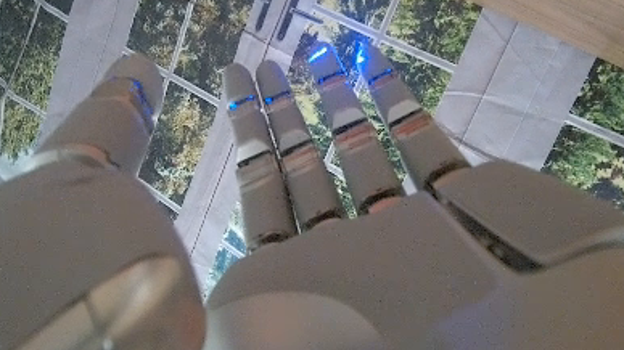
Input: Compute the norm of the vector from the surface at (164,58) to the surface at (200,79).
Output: 9 cm.
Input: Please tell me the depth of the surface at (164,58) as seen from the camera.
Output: 65 cm.
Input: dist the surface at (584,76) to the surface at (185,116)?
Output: 61 cm.
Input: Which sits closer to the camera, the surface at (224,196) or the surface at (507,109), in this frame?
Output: The surface at (507,109).
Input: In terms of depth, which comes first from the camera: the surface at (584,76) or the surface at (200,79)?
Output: The surface at (584,76).
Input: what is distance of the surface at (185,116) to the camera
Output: 65 cm.
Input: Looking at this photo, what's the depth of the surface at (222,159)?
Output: 63 cm.
